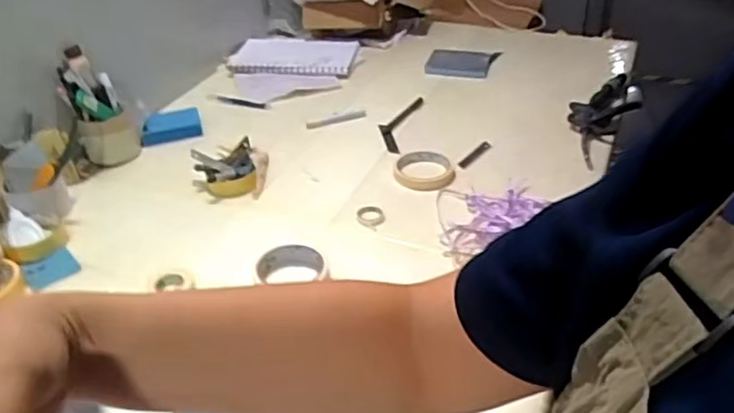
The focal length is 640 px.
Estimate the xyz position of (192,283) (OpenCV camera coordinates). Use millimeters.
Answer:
(-212, 93, 775)

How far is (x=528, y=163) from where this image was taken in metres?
0.968

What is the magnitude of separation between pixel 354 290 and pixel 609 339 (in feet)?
0.542

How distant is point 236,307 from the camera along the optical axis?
13.12 inches

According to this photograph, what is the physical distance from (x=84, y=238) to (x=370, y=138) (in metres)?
0.466

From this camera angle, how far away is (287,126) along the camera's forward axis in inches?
43.00

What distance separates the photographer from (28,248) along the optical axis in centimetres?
82.9

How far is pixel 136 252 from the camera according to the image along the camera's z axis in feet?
2.766

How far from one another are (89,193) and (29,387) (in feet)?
2.624

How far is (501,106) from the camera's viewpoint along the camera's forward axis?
110.5 centimetres

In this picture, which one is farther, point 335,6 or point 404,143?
point 335,6

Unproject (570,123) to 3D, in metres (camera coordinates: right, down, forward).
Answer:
(0.331, -0.135, 1.031)

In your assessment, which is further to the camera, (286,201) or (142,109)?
(142,109)

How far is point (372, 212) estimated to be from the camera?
87.5 cm

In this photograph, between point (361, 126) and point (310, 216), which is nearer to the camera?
point (310, 216)

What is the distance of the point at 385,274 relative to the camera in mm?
794

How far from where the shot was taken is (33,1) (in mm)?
995

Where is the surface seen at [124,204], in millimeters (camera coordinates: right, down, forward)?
(-358, -2, 945)

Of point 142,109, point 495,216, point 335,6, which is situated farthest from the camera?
point 335,6

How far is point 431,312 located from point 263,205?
23.37 inches

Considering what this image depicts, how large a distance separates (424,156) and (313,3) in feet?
1.680

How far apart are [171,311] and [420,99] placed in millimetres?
859

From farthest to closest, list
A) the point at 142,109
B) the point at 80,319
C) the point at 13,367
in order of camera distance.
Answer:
the point at 142,109 > the point at 80,319 > the point at 13,367
